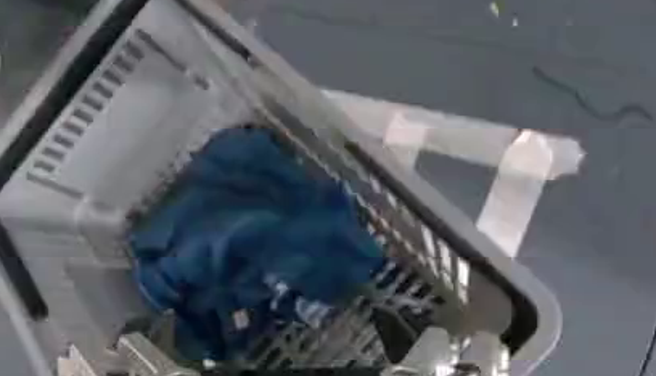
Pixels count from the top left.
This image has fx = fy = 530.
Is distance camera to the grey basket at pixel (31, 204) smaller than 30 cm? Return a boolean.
false
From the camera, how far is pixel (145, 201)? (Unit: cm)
Estimated at 60.5 cm.
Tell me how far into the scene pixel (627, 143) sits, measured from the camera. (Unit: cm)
Around 51.6 cm.
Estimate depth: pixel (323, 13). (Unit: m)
I'd estimate 0.648 m.
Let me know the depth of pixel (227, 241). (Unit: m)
Looks like 0.530 m.
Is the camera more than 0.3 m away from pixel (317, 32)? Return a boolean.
true
